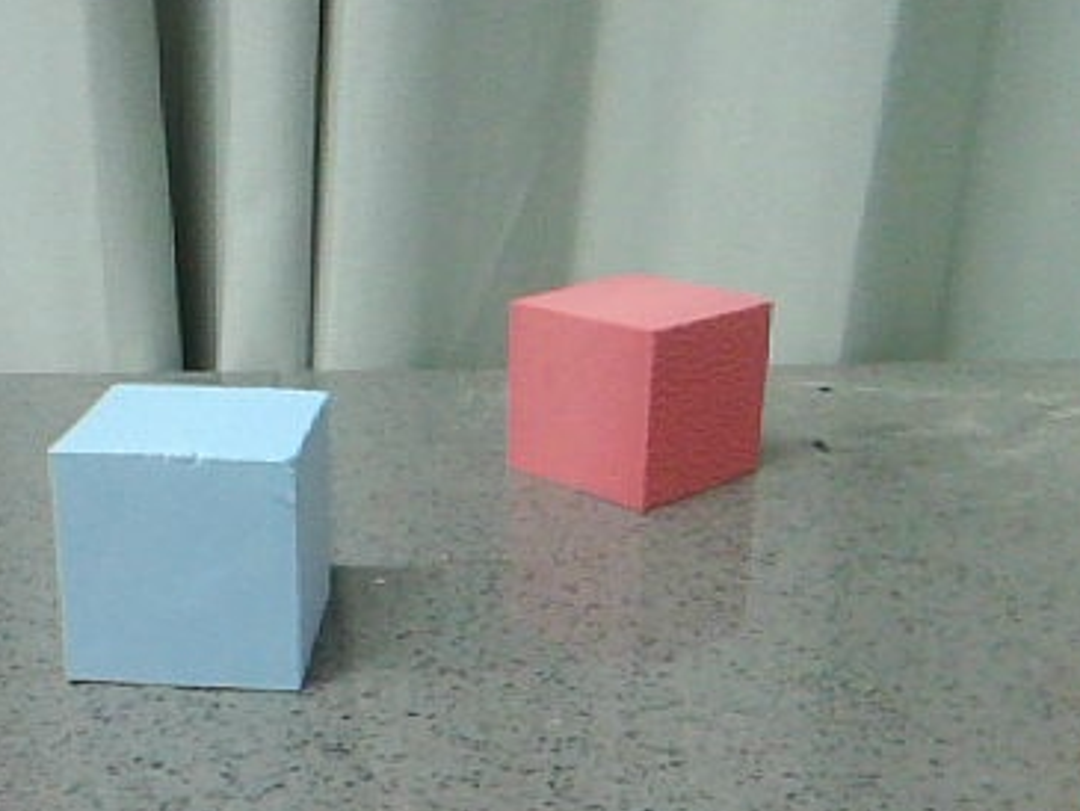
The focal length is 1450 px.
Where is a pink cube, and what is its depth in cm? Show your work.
Pixel: (640, 371)
Edge pixels: (509, 385), (760, 400)
Size in the image = √((760 − 509)² + (400 − 385)²) = 251 px
Physical size ≈ 8.3 cm
Depth = focal length × physical size ÷ size in the image = 1450 × 8.3 ÷ 251 = 47.9 cm
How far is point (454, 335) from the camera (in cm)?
65.2
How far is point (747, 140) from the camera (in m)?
0.607
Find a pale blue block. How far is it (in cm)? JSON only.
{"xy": [187, 489], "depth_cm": 34.4}
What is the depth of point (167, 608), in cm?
35.6
